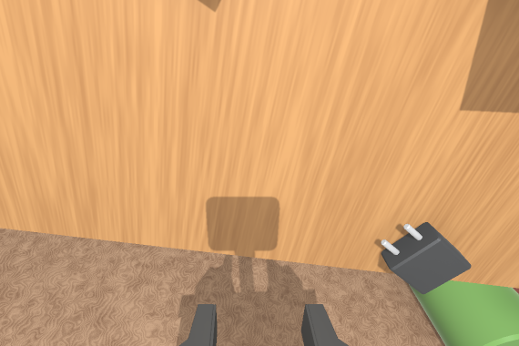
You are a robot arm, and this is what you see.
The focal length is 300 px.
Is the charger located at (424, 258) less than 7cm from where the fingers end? No.
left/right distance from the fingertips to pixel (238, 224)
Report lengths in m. 0.010m left.
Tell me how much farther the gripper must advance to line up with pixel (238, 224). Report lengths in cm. 8.9cm.
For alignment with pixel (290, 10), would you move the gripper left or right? Right.
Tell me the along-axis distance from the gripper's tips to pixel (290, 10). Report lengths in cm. 8.3cm.
